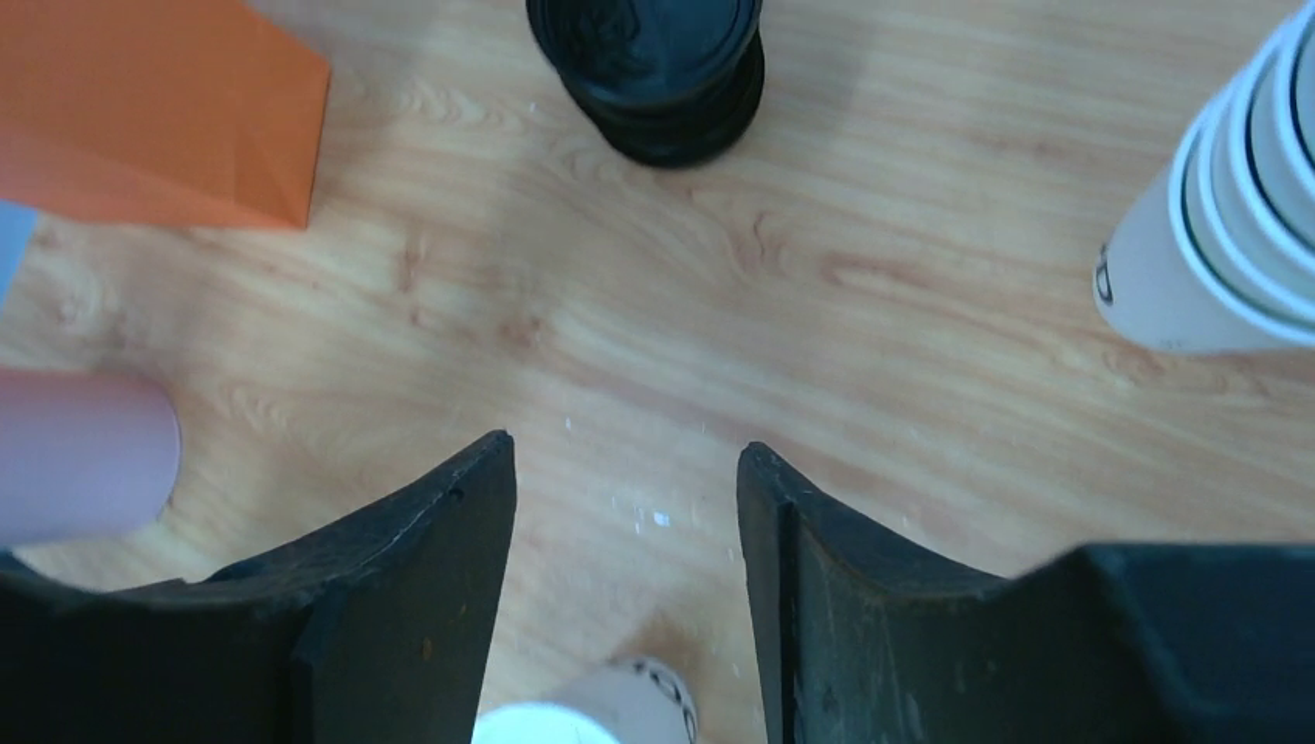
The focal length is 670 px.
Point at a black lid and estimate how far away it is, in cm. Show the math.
Pixel: (636, 53)
Endpoints: (545, 53), (743, 53)
Apparent size = 743 - 545 = 198 px
Physical size ≈ 8.3 cm
Distance = focal length * physical size / apparent size = 670 * 8.3 / 198 = 28.1 cm
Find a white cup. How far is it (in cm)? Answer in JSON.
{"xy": [1280, 166], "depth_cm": 15.3}
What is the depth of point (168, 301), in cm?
44.4
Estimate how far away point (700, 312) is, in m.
0.343
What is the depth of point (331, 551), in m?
0.083
